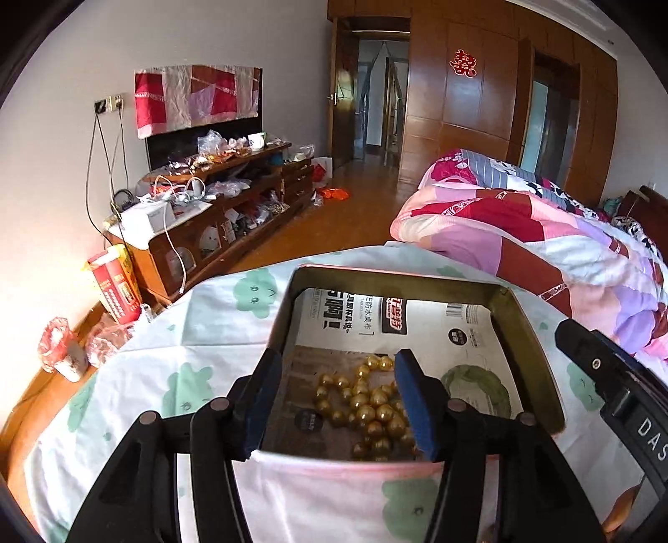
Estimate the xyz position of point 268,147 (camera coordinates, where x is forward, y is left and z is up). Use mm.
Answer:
(1296, 398, 815)

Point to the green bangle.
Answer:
[476, 389]

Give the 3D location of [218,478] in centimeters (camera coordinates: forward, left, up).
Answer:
(4.5, 2.9, -4.6)

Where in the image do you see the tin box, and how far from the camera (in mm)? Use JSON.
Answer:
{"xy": [530, 334], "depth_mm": 162}

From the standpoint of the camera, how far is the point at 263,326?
0.705 feet

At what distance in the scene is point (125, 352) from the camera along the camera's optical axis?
17.1cm

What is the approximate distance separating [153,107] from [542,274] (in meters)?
1.511

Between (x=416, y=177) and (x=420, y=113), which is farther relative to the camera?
(x=416, y=177)

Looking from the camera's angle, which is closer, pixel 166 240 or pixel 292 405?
pixel 292 405

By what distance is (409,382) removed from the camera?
3.74 inches

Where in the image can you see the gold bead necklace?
[370, 407]

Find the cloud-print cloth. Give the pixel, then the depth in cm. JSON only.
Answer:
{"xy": [209, 334], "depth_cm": 19.9}

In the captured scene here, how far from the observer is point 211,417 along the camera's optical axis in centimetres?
6.6

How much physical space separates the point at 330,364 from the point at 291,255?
1.276m

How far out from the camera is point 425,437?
6.9 centimetres

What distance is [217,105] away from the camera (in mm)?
1077

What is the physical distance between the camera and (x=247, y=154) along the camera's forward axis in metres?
1.130

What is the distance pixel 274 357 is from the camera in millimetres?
107

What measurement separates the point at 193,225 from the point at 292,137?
1.606 metres

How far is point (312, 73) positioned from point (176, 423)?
2.921 m

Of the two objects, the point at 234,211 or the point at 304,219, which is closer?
the point at 234,211
